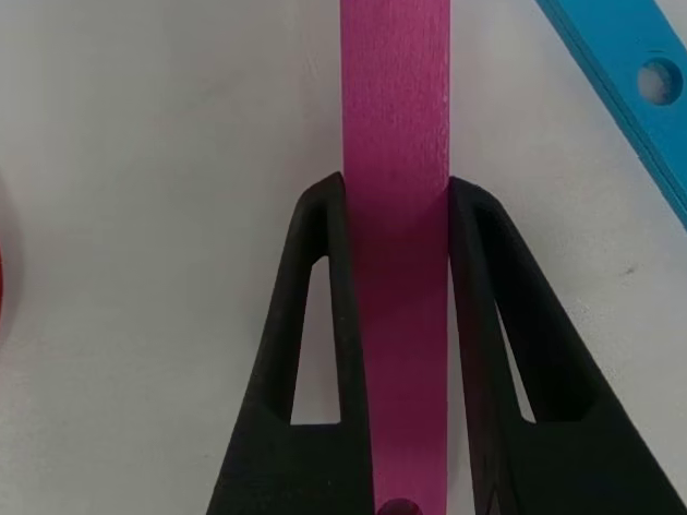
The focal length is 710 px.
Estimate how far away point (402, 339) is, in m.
0.122
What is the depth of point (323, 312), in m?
0.140
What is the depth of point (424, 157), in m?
0.119
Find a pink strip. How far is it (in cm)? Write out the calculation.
Pixel: (394, 7)
Endpoints: (347, 194), (447, 194)
Size in the image = 447 − 347 = 100 px
Physical size ≈ 1.7 cm
Distance from the camera = focal length × physical size / size in the image = 710 × 1.7 / 100 = 12.1 cm
